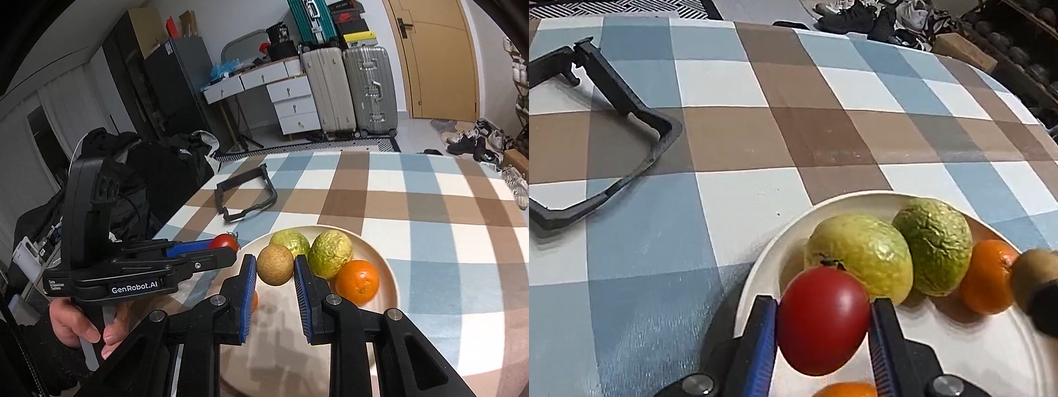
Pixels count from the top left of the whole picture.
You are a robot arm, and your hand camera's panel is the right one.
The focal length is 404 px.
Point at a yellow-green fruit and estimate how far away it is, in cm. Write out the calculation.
Location: (867, 255)
Edge pixels: (814, 229), (912, 275)
Apparent span = sqrt((912 - 814)^2 + (275 - 229)^2) = 108 px
Real span ≈ 4.9 cm
Distance = focal length * real span / apparent span = 404 * 4.9 / 108 = 18.3 cm
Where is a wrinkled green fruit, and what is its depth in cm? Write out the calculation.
Location: (931, 235)
Edge pixels: (922, 198), (953, 291)
Apparent span = sqrt((953 - 922)^2 + (291 - 198)^2) = 98 px
Real span ≈ 5.1 cm
Distance = focal length * real span / apparent span = 404 * 5.1 / 98 = 21.0 cm
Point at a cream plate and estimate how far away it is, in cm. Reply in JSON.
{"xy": [1028, 382], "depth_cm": 19.8}
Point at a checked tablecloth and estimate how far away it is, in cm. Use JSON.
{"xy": [570, 285], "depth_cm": 15.9}
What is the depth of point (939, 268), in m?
0.191
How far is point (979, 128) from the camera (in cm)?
39.0
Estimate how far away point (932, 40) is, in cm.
162.4
